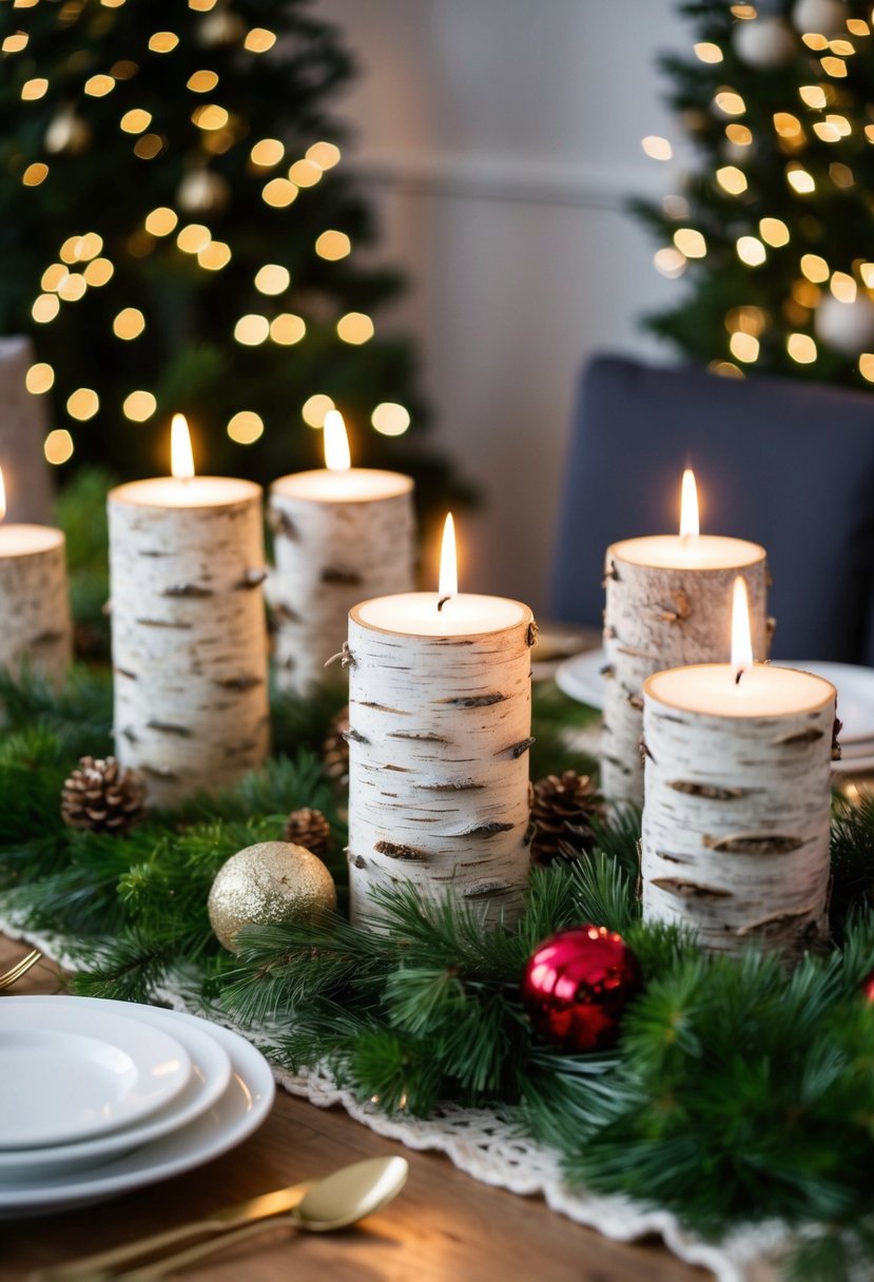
[request] Which is largest, the gold glitter ornament at (268, 889) or the birch log candle at (439, 749)?
[reply] birch log candle
[request] Can you estimate how wide the lit wick at (447, 565) actually is, in millimetres? Roughly is fine. Number only.
[reply] 7
[request] Please work out how wide the birch log candle at (439, 749) is. Give it in millimetres. Roughly is fine. Number only.
[reply] 73
[request] Along the viewing direction, how far away is the pine cone at (563, 814), in millimetres? Roughly is fine. Number only.
[reply] 1007
[request] Using depth, how far is the lit wick at (447, 565) from the birch log candle at (439, 749), in millimetres? Roughly is fine. Number only.
[reply] 90
